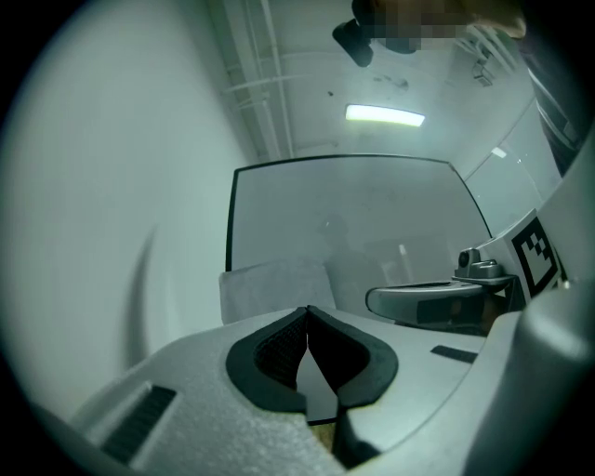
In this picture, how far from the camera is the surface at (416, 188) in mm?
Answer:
456 millimeters, roughly.
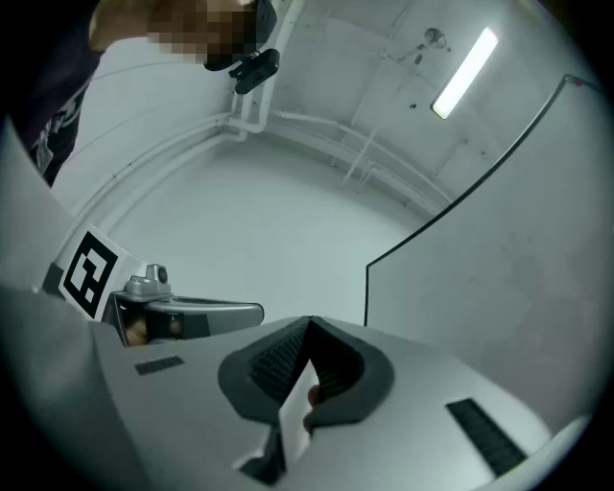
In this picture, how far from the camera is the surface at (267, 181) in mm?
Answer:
1412 millimeters, roughly.
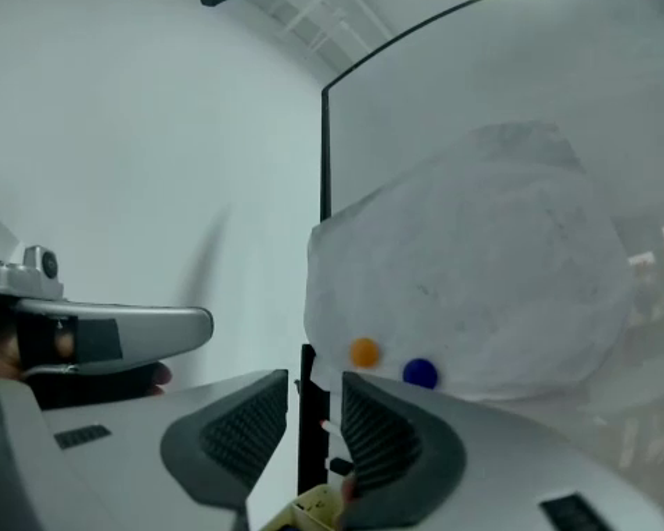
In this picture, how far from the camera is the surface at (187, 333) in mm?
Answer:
91 millimeters, roughly.
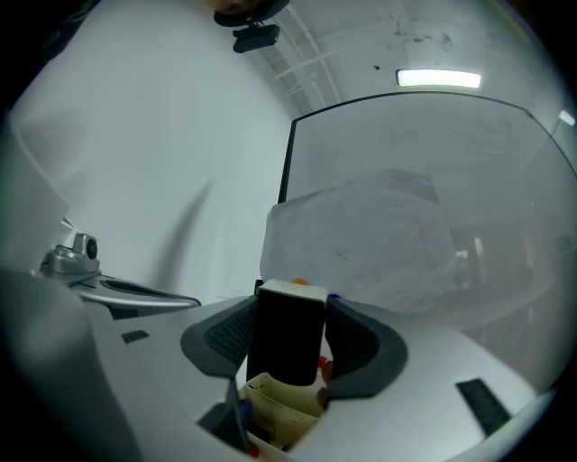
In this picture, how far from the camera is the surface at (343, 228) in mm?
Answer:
198 millimeters, roughly.
